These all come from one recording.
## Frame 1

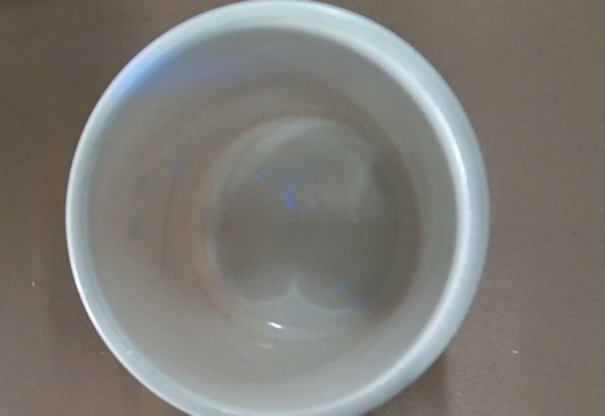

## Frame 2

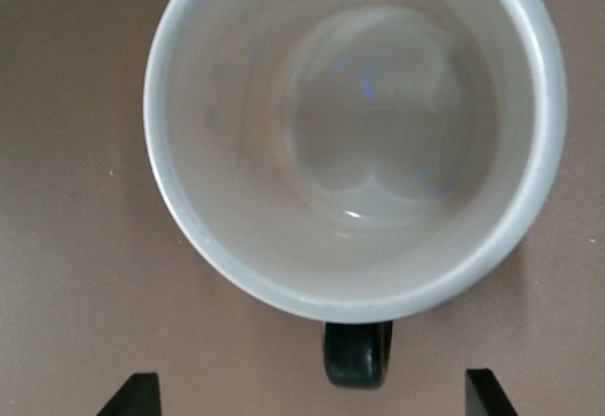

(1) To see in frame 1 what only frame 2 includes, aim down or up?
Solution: down
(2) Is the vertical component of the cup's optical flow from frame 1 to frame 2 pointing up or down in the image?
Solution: up
